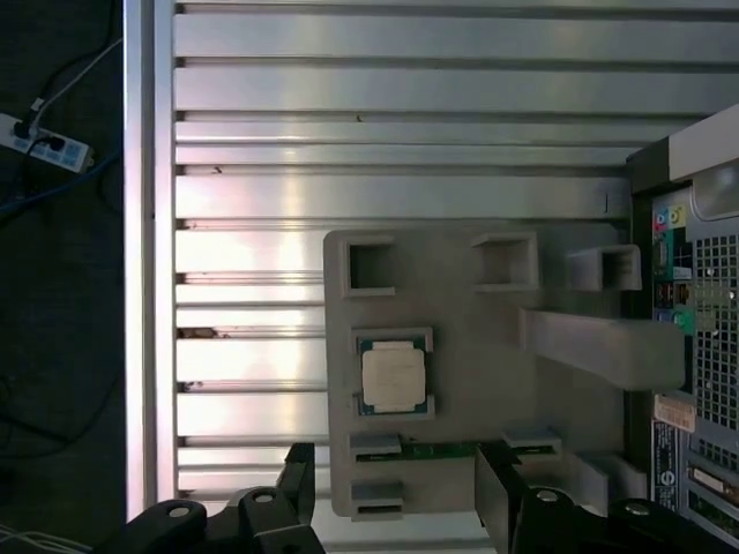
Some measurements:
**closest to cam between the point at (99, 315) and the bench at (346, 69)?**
bench at (346, 69)

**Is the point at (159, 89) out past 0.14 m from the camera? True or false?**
true

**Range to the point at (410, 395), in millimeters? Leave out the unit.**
314

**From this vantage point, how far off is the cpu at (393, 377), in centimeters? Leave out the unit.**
31.4

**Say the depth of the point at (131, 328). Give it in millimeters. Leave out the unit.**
327

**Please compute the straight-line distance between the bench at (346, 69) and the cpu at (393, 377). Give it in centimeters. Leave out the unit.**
22.4

